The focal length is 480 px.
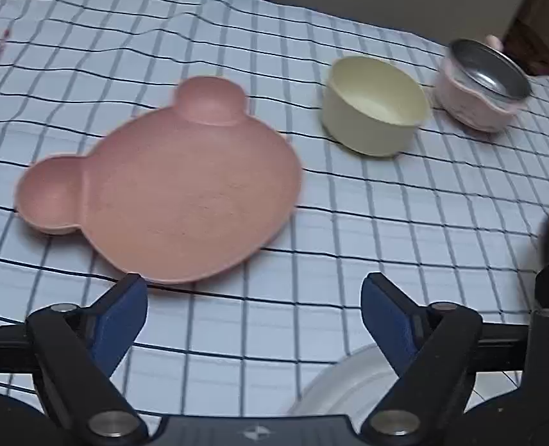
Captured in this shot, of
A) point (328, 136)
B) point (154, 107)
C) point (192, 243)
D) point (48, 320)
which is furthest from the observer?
point (328, 136)

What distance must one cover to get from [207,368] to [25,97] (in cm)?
31.7

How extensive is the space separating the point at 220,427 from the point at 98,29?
55.4cm

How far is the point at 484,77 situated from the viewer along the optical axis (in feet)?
1.906

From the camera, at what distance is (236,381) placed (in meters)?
0.312

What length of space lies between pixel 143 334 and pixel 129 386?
0.039m

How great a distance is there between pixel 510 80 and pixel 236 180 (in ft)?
1.316

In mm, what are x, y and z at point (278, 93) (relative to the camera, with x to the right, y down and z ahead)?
(5, -141, 509)

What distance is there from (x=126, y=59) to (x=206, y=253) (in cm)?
25.8

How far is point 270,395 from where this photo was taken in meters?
0.311

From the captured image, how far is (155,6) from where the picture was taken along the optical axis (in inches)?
22.26

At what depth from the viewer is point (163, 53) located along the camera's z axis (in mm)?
505

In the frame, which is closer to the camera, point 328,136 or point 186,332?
point 186,332

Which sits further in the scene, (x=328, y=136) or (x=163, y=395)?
(x=328, y=136)

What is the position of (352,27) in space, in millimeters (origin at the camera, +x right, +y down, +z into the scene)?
(115, -280, 647)

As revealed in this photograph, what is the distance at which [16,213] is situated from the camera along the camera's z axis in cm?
34.4

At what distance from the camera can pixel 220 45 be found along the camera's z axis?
0.544m

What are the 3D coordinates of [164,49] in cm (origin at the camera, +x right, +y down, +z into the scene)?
(-12.5, -19.5, 51.0)

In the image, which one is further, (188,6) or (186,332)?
(188,6)

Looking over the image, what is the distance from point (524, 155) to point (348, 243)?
31.5cm

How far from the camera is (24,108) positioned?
410 millimetres

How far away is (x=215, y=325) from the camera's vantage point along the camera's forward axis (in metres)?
0.333

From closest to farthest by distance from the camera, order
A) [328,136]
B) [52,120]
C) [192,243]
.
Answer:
1. [192,243]
2. [52,120]
3. [328,136]
